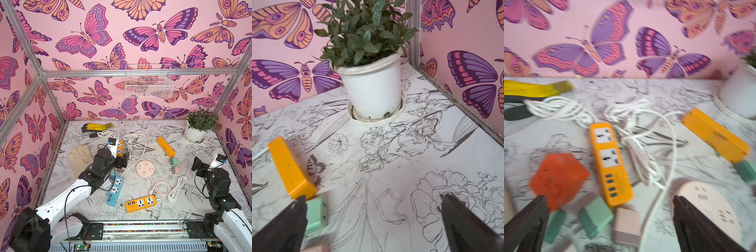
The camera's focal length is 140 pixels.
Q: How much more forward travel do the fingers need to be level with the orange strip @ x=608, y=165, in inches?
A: 5.7
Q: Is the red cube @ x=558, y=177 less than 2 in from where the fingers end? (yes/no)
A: no
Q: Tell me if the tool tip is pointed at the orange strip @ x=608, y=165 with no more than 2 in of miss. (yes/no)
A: no
